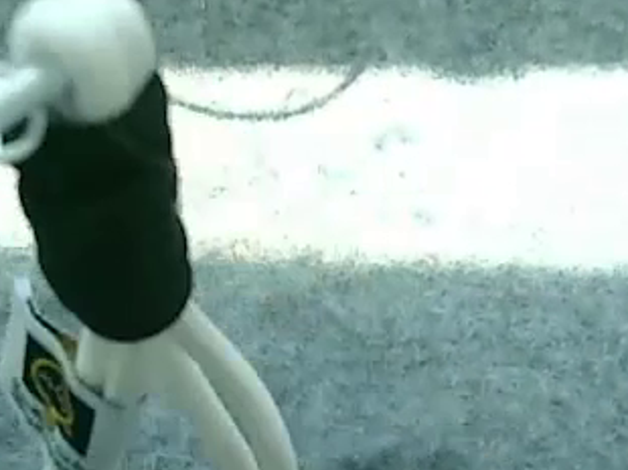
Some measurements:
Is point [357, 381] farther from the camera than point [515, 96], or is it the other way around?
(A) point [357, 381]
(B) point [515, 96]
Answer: (B) point [515, 96]
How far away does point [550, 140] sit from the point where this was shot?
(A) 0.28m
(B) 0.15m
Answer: (A) 0.28m
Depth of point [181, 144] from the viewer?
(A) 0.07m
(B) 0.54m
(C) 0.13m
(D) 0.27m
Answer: (D) 0.27m
